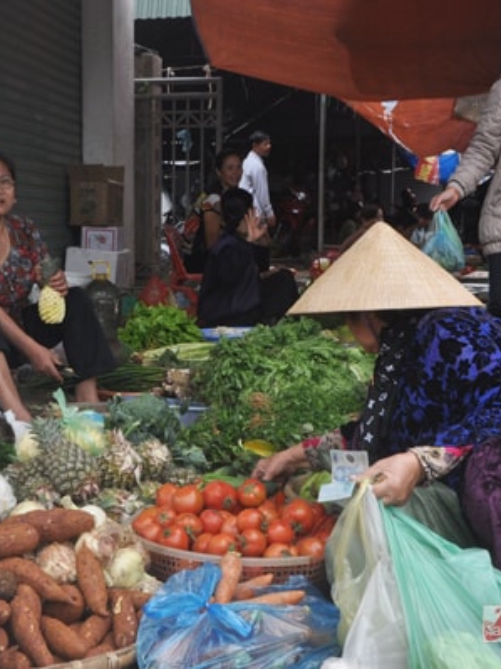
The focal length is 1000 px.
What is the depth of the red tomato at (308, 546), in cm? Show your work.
Endpoints: (295, 548), (325, 548)
Actual span ≈ 9.1 cm
Apparent span = 325 - 295 = 30 px
Distance = focal length * actual span / apparent span = 1000 * 9.1 / 30 = 303.3 cm
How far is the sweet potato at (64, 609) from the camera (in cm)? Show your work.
Endpoints: (42, 607), (85, 607)
Actual span ≈ 11.9 cm
Apparent span = 85 - 42 = 43 px
Distance = focal length * actual span / apparent span = 1000 * 11.9 / 43 = 276.7 cm
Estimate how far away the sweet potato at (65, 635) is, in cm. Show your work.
Endpoints: (42, 617), (83, 658)
Actual span ≈ 15.2 cm
Apparent span = sqrt((83 - 42)^2 + (658 - 617)^2) = 58 px
Distance = focal length * actual span / apparent span = 1000 * 15.2 / 58 = 262.1 cm
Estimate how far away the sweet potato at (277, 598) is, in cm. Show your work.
Endpoints: (243, 599), (303, 599)
Actual span ≈ 16.9 cm
Apparent span = 303 - 243 = 60 px
Distance = focal length * actual span / apparent span = 1000 * 16.9 / 60 = 281.7 cm
